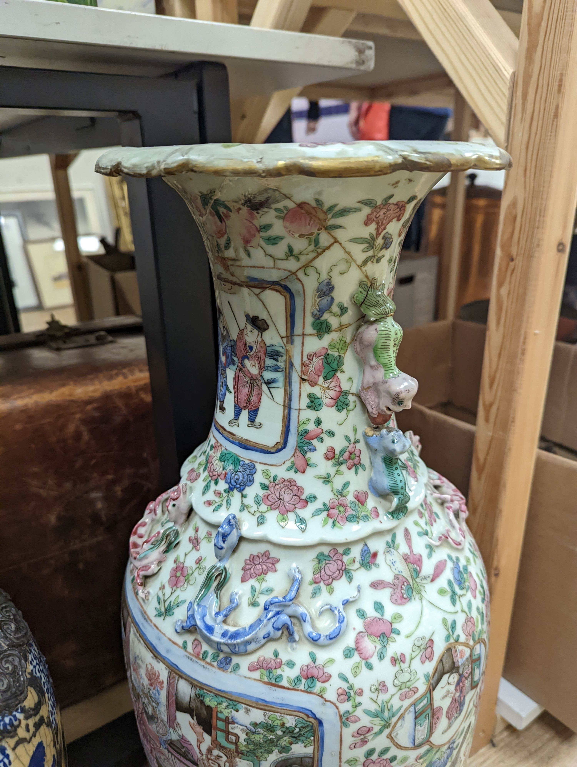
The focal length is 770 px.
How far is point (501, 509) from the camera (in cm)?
64.8
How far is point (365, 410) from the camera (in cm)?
53.4
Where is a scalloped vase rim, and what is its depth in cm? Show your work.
Pixel: (303, 159)
Opposite edges: (98, 162), (509, 156)
Apparent size = sqrt((509 - 98)^2 + (162 - 156)^2) = 411 px
Actual size ≈ 24.0 cm
Depth = focal length * actual size / apparent size = 770 * 24.0 / 411 = 45.0 cm
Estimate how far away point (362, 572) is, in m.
0.53
